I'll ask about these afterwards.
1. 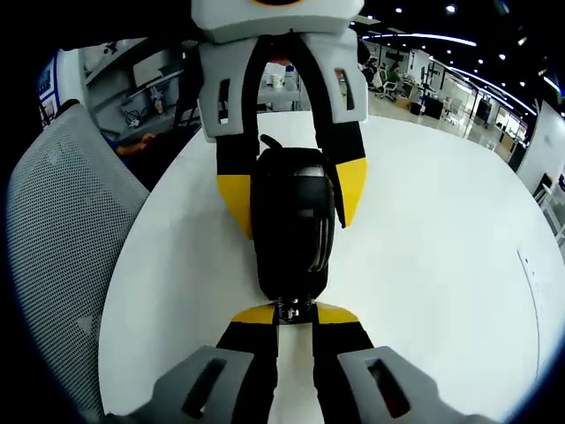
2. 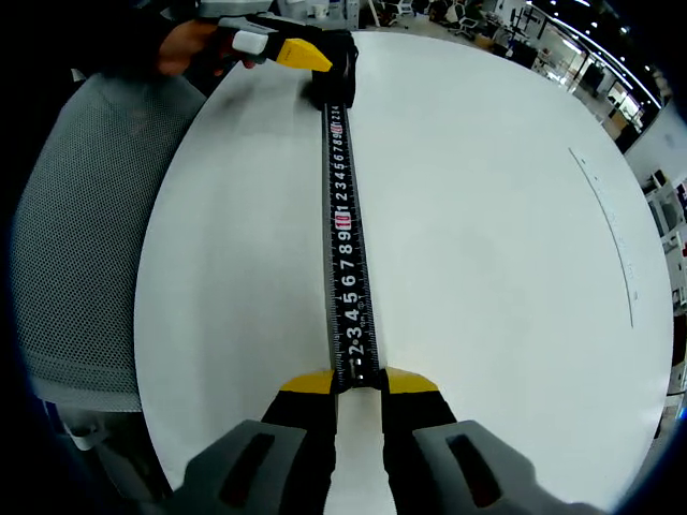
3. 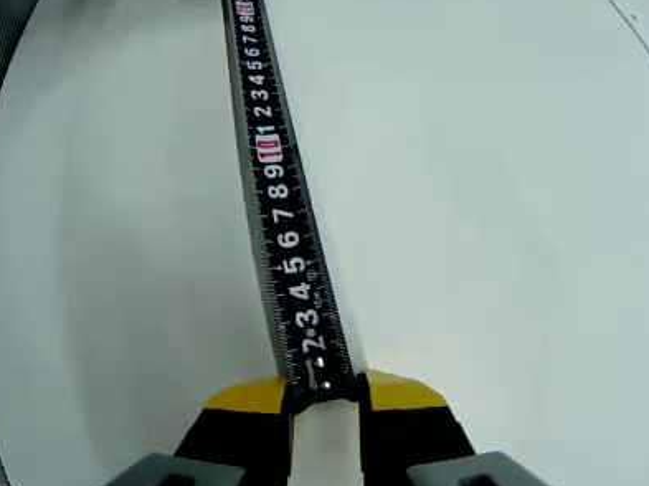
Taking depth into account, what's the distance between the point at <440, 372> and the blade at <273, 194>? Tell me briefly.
Straight line: 99 mm.
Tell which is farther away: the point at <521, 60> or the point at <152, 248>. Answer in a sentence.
The point at <521, 60> is the more distant one.
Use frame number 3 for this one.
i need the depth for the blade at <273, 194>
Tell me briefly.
About 131 mm.
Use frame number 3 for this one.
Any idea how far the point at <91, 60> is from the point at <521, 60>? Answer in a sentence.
It comes to 278 mm.
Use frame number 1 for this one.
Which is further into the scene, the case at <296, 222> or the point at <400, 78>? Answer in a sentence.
The farther one is the point at <400, 78>.
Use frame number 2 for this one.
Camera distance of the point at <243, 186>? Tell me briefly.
172 mm or so.
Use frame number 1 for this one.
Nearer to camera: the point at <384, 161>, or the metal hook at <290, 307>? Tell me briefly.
The metal hook at <290, 307>, by the look of it.
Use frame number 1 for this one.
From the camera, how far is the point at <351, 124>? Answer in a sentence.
It's roughly 96 mm from the lens.
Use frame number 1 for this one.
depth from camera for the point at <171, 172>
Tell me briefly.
254 mm.
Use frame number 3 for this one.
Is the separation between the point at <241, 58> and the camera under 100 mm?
No.
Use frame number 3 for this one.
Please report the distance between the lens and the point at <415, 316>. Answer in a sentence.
It's about 139 mm away.
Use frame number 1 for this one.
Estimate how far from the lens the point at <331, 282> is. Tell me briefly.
138 mm from the camera.
